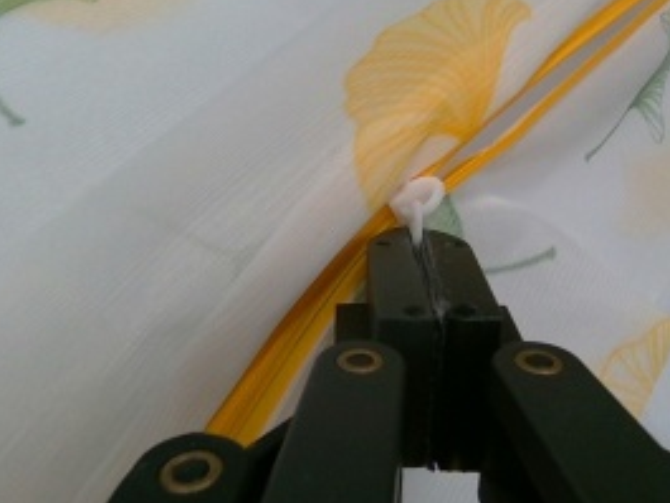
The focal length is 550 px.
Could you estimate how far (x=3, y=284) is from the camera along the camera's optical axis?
0.110 m

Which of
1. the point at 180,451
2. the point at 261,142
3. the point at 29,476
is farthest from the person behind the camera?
the point at 261,142

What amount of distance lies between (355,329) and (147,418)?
0.038 meters

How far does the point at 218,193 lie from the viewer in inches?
4.30

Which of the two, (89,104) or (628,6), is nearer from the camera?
(89,104)

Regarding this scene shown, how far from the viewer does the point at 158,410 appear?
94mm

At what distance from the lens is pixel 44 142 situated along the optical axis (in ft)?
0.405

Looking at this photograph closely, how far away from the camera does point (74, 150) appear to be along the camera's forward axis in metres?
0.125

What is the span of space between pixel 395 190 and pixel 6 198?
0.272ft

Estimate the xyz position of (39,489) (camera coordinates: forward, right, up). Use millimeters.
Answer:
(88, -47, -38)

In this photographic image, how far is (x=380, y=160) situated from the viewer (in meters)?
0.122

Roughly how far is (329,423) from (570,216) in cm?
14.7

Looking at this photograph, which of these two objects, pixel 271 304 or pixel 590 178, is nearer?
pixel 271 304

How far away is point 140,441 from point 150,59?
9.5 cm

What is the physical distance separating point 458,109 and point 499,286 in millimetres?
52

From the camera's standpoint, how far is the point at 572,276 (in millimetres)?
172

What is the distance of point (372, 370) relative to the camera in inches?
2.80

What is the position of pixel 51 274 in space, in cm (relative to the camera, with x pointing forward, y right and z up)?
(11.4, -5.7, -0.5)

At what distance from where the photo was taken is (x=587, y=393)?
0.064 meters

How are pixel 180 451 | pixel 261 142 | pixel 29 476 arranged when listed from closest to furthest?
pixel 180 451
pixel 29 476
pixel 261 142

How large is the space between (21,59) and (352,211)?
0.276ft

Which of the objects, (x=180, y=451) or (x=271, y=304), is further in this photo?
(x=271, y=304)

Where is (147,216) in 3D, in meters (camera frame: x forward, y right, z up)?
(0.110, -0.037, 0.007)
